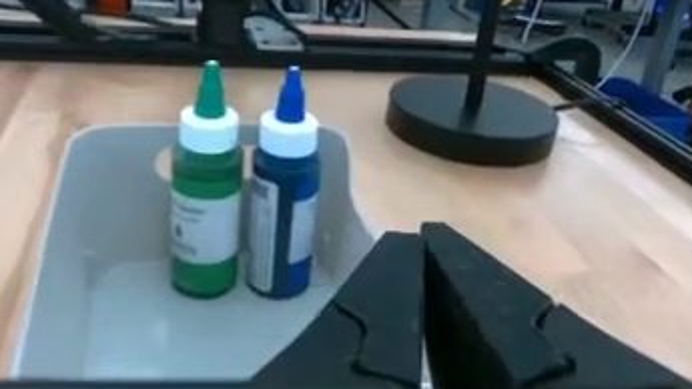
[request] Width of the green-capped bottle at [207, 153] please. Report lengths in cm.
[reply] 3.2 cm
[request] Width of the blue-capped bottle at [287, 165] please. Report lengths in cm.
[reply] 3.2 cm
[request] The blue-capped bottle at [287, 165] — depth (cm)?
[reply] 30.7 cm
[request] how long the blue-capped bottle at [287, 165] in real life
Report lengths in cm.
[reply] 11.9 cm
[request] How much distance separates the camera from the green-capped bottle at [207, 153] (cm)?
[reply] 30.2 cm
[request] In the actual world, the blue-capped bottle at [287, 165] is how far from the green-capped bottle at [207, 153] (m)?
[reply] 0.037 m
